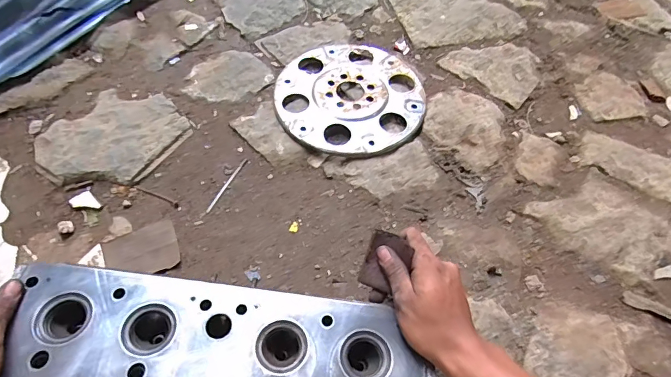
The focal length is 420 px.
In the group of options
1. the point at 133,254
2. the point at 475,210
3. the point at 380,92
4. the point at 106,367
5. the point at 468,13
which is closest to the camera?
the point at 106,367

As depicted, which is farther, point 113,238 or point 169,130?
point 169,130

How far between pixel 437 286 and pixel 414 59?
1.795ft

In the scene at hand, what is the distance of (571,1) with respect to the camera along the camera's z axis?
0.955 metres

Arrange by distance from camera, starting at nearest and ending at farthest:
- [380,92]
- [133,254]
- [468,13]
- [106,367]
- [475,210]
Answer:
[106,367]
[133,254]
[475,210]
[380,92]
[468,13]

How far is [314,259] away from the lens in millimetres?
604

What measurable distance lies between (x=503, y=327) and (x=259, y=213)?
373 mm

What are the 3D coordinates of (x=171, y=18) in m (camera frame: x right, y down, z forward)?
(-0.320, -0.331, 0.815)

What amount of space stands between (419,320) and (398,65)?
1.710 ft

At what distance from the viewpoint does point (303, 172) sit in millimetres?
673

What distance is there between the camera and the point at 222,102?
0.735 meters

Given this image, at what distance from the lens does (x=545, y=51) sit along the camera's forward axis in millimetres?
870

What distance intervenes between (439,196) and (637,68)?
558 mm

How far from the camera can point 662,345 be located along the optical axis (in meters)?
0.564

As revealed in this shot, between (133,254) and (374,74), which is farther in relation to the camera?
(374,74)

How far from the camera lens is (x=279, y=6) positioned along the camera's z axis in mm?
852

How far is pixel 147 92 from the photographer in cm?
72.9

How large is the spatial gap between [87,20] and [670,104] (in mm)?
1108

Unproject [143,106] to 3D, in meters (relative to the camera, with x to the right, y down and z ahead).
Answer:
(-0.321, -0.137, 0.699)

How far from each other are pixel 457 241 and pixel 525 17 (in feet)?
1.924

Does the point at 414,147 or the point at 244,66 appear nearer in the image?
the point at 414,147

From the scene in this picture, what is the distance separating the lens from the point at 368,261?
1.488 ft

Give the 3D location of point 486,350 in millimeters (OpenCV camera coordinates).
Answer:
(137, 148, 381)
